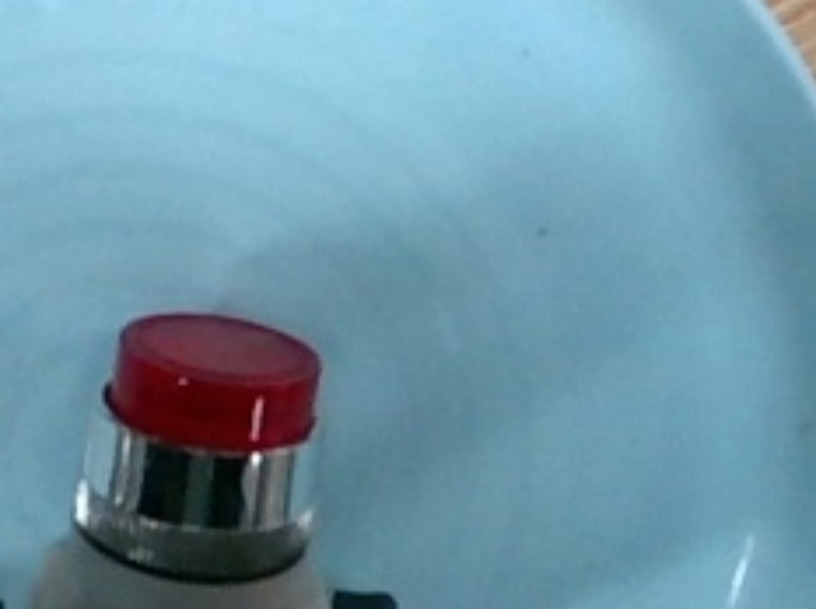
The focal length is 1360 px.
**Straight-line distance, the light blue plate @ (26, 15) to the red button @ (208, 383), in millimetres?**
54 millimetres

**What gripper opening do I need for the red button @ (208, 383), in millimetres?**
21 millimetres

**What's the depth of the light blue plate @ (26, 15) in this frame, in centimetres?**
16.6 centimetres

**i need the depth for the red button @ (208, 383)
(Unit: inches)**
5.5 inches

